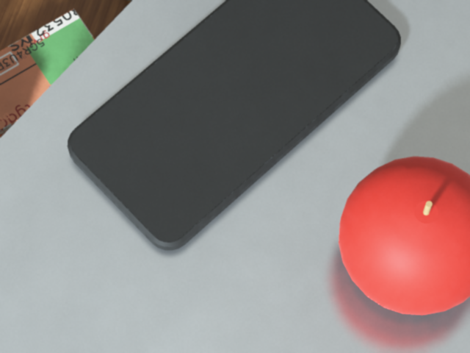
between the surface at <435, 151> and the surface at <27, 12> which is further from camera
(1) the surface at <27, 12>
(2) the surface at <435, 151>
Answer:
1
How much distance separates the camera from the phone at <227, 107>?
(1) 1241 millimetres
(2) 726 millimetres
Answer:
2
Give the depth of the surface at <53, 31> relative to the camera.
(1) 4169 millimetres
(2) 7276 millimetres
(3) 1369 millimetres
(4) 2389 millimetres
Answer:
3
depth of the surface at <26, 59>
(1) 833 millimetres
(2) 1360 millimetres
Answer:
2
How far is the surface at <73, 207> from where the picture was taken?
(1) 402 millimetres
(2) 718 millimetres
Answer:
2
